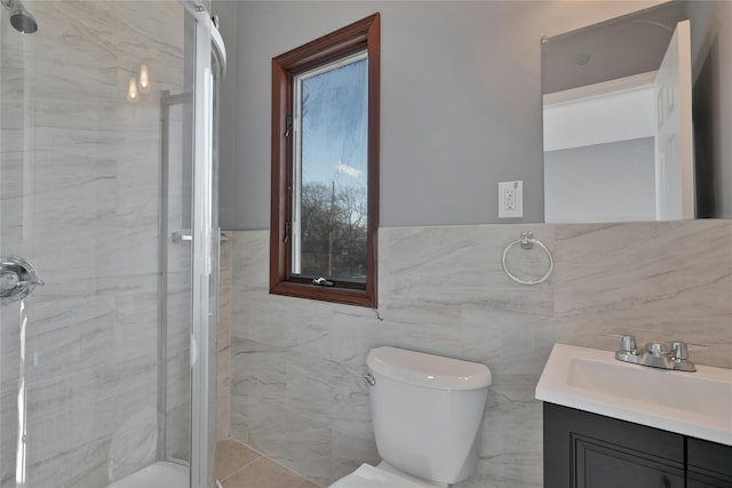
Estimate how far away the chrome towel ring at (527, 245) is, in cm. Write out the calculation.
Edges: (508, 243), (546, 280)
Actual size: about 17.5 cm
Size in pixels = sqrt((546 - 508)^2 + (280 - 243)^2) = 53 px
Focal length: about 360 px
Distance from the camera = focal length * actual size / size in pixels = 360 * 17.5 / 53 = 118.9 cm
